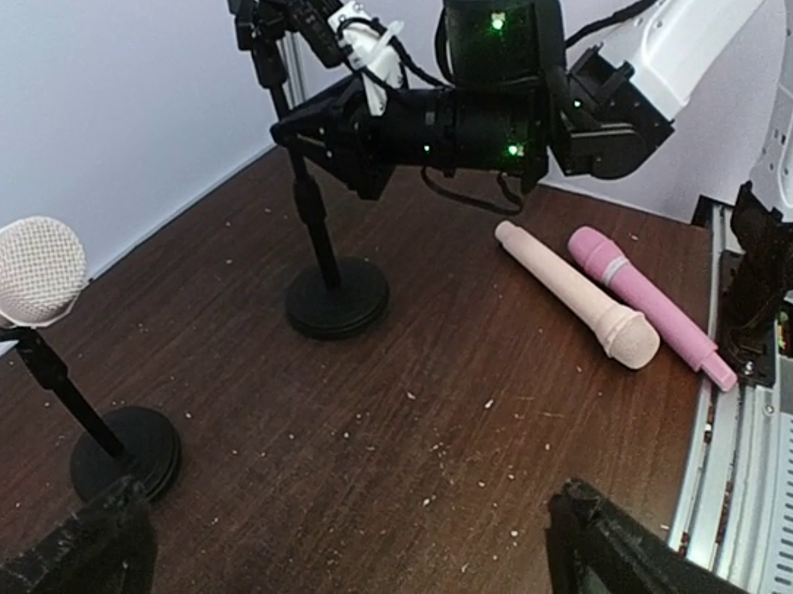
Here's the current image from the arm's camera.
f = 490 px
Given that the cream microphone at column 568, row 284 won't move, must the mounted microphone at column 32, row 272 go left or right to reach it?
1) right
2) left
1)
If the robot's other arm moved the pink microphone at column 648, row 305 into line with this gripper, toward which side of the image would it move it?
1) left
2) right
1)
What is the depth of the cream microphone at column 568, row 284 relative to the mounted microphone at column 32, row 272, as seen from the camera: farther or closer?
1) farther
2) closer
1)
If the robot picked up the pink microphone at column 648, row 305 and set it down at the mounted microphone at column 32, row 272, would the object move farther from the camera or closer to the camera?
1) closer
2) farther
1)
